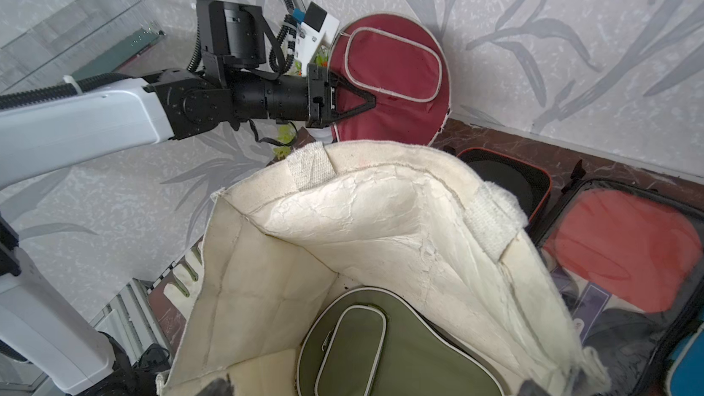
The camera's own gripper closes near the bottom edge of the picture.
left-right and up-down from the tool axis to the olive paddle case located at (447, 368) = Right: 103 mm; down: 238 mm.
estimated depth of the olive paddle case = 380 mm.
